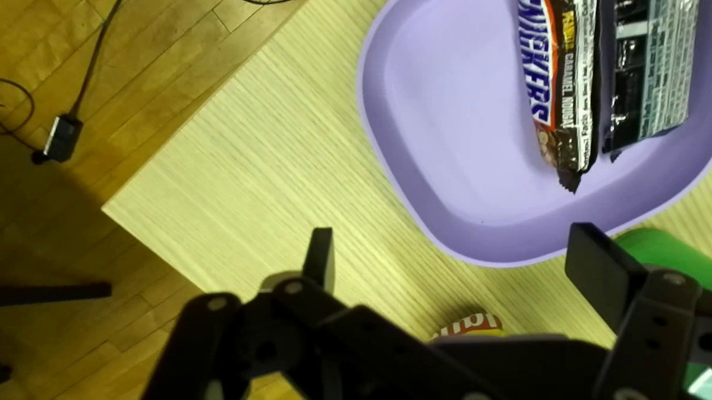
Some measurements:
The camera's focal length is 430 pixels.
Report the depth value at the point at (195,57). Roughly 95.6 cm from the viewpoint.
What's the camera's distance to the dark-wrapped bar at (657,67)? It's roughly 21.2 cm from the lens.
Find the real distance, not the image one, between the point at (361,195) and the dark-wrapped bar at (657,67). Estimated: 17.7 cm.
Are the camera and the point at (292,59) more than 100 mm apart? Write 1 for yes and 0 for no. 1
